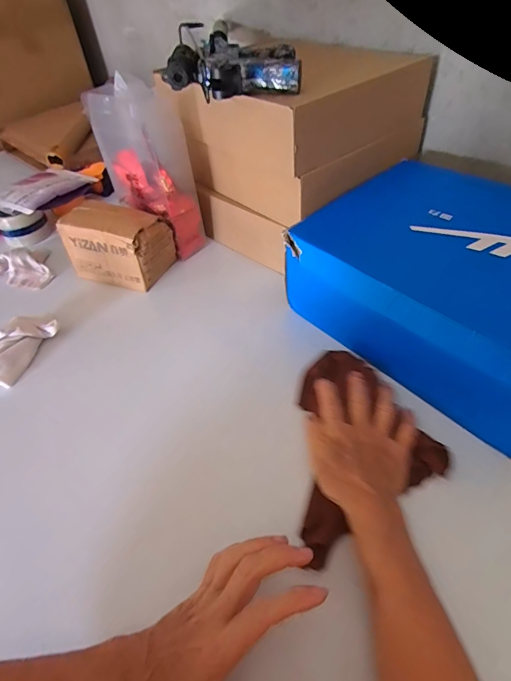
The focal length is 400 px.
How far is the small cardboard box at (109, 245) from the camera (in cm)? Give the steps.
Edges: (56, 229), (177, 257)
True span ≈ 19.7 cm
Span in pixels = √((177 - 56)² + (257 - 229)²) = 124 px
Distance = focal length × true span / span in pixels = 400 × 19.7 / 124 = 63.5 cm
